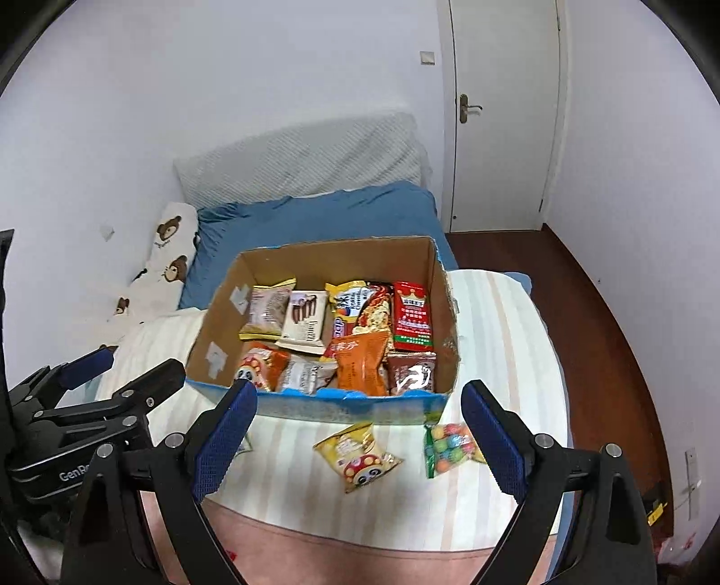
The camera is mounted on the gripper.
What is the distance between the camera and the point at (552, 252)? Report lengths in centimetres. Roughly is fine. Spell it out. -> one hundred seventy-six centimetres
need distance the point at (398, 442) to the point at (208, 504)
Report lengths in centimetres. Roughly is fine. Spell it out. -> thirty-one centimetres
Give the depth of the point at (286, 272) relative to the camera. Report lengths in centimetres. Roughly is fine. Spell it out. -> fifty centimetres
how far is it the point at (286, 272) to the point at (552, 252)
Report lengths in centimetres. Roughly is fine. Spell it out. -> two hundred thirteen centimetres
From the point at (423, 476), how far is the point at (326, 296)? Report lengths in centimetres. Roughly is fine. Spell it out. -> thirty-three centimetres
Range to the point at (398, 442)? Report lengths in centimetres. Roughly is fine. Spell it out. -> thirty-four centimetres
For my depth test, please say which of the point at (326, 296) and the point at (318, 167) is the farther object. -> the point at (318, 167)
